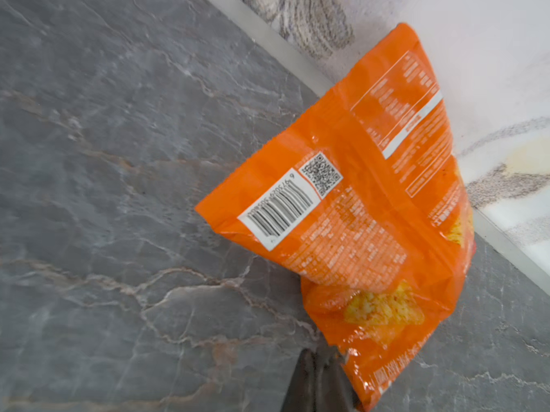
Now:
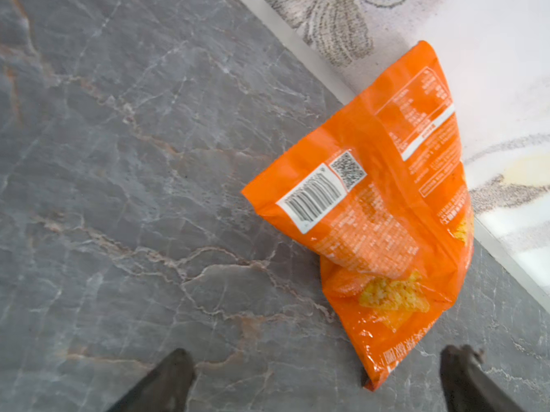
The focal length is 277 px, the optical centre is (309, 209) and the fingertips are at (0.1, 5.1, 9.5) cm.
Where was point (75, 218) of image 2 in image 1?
[14, 249]
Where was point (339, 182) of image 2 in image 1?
[310, 189]
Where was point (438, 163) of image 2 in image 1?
[425, 159]
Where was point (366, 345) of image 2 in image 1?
[354, 365]
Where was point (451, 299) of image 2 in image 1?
[449, 308]
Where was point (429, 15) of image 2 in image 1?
out of view
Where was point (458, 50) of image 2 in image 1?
[446, 30]
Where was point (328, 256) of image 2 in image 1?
[300, 273]
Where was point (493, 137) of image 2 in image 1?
[492, 123]
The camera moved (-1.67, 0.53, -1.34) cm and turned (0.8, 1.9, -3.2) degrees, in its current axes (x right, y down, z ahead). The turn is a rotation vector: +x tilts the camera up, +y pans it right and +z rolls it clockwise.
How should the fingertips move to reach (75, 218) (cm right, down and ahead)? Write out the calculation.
Match in image 1: (14, 249)
Lens distortion: small
Without the rotation = (14, 249) rotated by (-0.8, -1.9, 3.2) degrees = (-9, 237)
Shift in x = -9 - 75 = -84 px
Pixels from centre = -9 - 309 = -318 px
Depth = (focal length · move right - pixels from centre · move ahead) / shift = (277 · (-1.67) - (-318) · (-1.34)) / (-84) = (-462.59 - 426.12) / (-84) = -888.71 / (-84) = 10.6 cm
Right of the camera = (x - centre x) · depth / focal length = (75 - 309) · 10.6 / 277 = -9.0 cm
Down from the camera = (y - centre y) · depth / focal length = (218 - 209) · 10.6 / 277 = 0.3 cm
From the fingertips = (right, down, depth) - fingertips = (-9.0, 0.3, 10.6) - (0.1, 5.1, 9.5) = (-9.1, -4.8, 1.1) cm
Between the fingers? no
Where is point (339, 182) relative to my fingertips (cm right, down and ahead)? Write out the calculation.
Match in image 1: (310, 189)
Lens distortion: small
Without the rotation = (310, 189) rotated by (-0.8, -1.9, 3.2) degrees = (302, 193)
Shift in x = 302 - 339 = -37 px
Pixels from centre = 302 - 309 = -7 px
Depth = (focal length · move right - pixels from centre · move ahead) / shift = (277 · (-1.67) - (-7) · (-1.34)) / (-37) = (-462.59 - 9.38) / (-37) = -471.97 / (-37) = 12.8 cm
Right of the camera = (x - centre x) · depth / focal length = (339 - 309) · 12.8 / 277 = 1.4 cm
Down from the camera = (y - centre y) · depth / focal length = (182 - 209) · 12.8 / 277 = -1.2 cm
From the fingertips = (right, down, depth) - fingertips = (1.4, -1.2, 12.8) - (0.1, 5.1, 9.5) = (1.3, -6.3, 3.3) cm
Between the fingers? no
